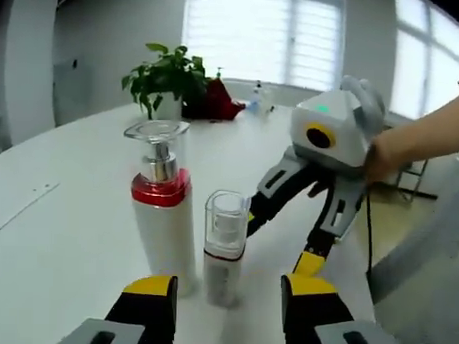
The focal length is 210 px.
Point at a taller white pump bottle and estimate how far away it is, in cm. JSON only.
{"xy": [160, 215], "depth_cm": 13.8}
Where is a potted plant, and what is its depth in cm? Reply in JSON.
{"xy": [167, 90], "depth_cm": 74.2}
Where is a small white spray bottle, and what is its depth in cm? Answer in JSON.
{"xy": [225, 258], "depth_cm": 14.5}
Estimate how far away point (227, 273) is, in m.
0.153
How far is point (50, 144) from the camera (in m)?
0.573
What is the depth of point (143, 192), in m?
0.133
